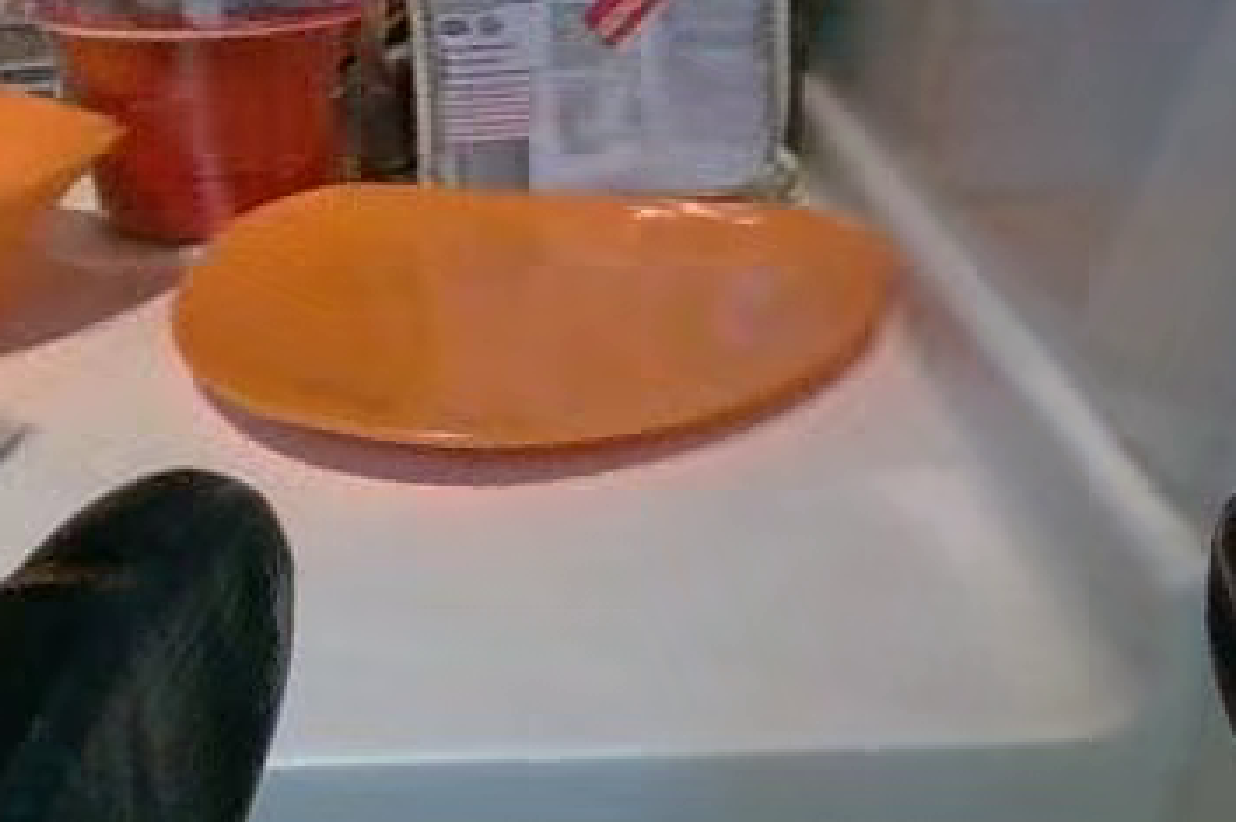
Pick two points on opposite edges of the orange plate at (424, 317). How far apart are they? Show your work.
Actual size: about 20.7 cm
Endpoints: (176, 306), (865, 338)
Size in the image = sqrt((865 - 176)^2 + (338 - 306)^2) = 690 px
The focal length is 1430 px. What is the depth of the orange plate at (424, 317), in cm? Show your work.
Depth = focal length * actual size / size in the image = 1430 * 20.7 / 690 = 42.9 cm
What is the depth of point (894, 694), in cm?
27.4
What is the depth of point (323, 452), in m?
0.369
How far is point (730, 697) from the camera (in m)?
0.273
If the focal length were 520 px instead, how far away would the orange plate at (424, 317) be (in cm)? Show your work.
Depth = focal length * actual size / size in the image = 520 * 20.7 / 690 = 15.6 cm
